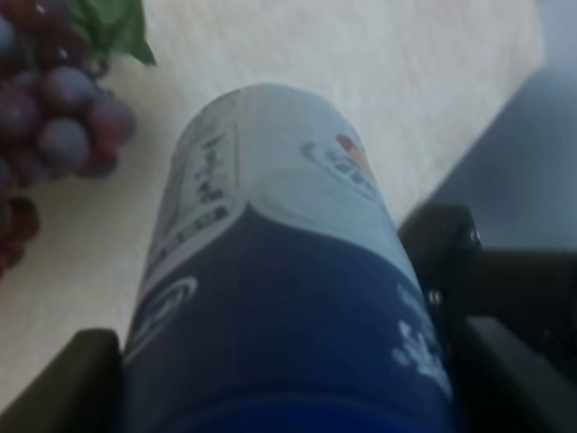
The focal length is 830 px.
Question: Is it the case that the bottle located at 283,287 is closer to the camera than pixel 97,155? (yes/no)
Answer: yes

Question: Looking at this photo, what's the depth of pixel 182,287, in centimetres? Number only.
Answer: 11.2

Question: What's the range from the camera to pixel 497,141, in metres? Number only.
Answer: 0.858

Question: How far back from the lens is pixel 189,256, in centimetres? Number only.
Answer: 11.9

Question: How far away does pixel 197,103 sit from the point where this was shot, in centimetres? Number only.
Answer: 42.0

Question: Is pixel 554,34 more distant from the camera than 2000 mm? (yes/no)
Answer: no

